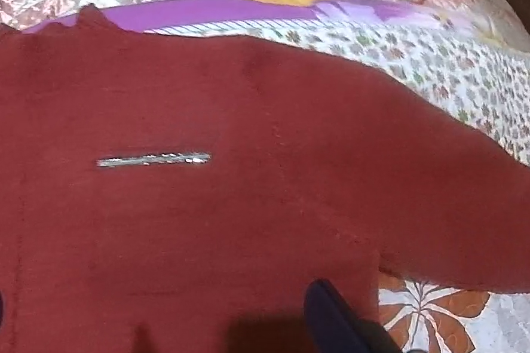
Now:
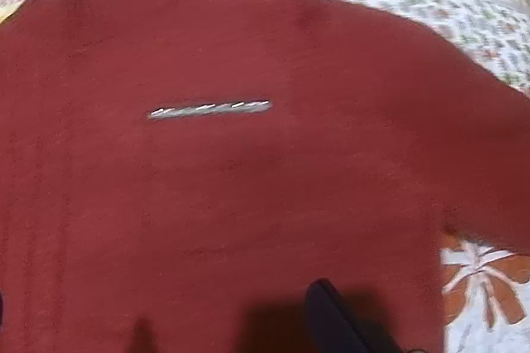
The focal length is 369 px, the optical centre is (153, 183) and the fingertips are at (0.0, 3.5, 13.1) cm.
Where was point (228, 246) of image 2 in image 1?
[168, 289]
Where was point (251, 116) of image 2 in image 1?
[194, 165]
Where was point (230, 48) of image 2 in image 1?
[176, 97]
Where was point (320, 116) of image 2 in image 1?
[261, 164]
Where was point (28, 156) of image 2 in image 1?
out of view
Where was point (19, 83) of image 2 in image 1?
out of view
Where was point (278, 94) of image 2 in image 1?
[221, 142]
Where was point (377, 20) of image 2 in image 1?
[325, 64]
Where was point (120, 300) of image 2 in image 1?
[68, 338]
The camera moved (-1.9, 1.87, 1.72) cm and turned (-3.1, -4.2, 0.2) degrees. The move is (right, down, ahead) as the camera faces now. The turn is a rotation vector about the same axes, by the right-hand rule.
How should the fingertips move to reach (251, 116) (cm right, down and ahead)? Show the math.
In image 1: (194, 165)
Lens distortion: too large to triangulate
Estimated depth ≈ 24.1 cm
Right of the camera ≈ 6.6 cm
Down from the camera ≈ -4.6 cm
Offset = (right, down, depth) - fingertips = (6.6, -4.6, 24.1) - (0.0, 3.5, 13.1) = (6.6, -8.1, 11.0) cm
Is that point where the fingertips would close? no
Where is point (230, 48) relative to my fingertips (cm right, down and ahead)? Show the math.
In image 1: (176, 97)
Lens distortion: too large to triangulate
Estimated depth ≈ 25.3 cm
Right of the camera ≈ 5.6 cm
Down from the camera ≈ -9.9 cm
Offset = (right, down, depth) - fingertips = (5.6, -9.9, 25.3) - (0.0, 3.5, 13.1) = (5.6, -13.4, 12.2) cm
Is that point where the fingertips would close? no
